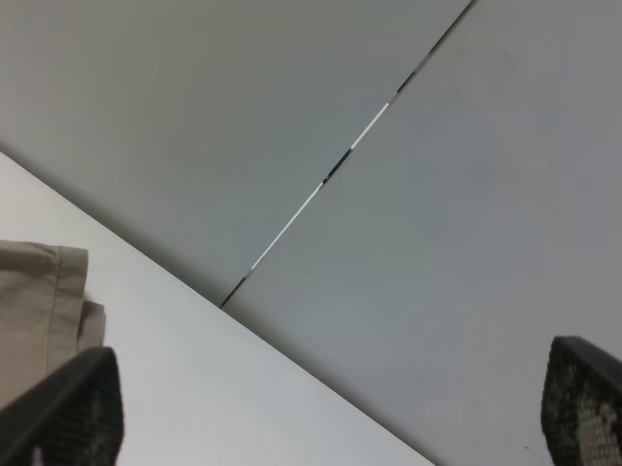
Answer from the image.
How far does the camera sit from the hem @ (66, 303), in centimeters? around 48.6 cm
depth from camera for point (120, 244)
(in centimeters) around 57.6 cm
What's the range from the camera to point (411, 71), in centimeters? around 45.0 cm
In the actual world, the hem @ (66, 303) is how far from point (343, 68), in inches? around 11.6 in
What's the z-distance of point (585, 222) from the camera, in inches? around 18.9 in
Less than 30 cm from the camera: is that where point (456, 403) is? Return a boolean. false
